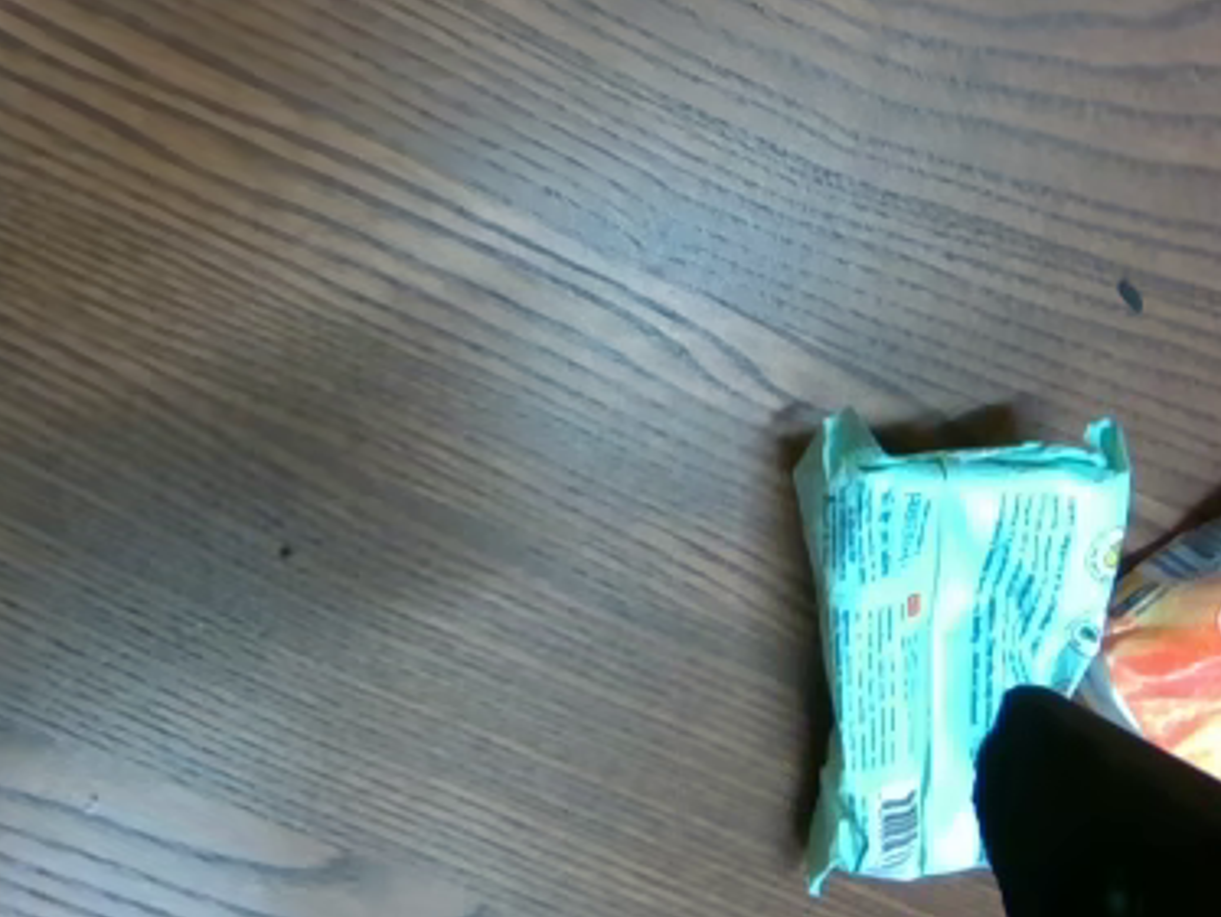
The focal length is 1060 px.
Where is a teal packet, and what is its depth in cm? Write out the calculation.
Position in the image: (967, 536)
Edges: (823, 652), (1097, 643)
Size in the image = √((1097 − 823)² + (652 − 643)²) = 274 px
Real size ≈ 6.6 cm
Distance = focal length × real size ÷ size in the image = 1060 × 6.6 ÷ 274 = 25.5 cm
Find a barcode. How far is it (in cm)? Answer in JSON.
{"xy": [902, 807], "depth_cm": 25.1}
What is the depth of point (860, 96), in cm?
25.5
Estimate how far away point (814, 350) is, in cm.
26.1
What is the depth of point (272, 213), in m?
0.24
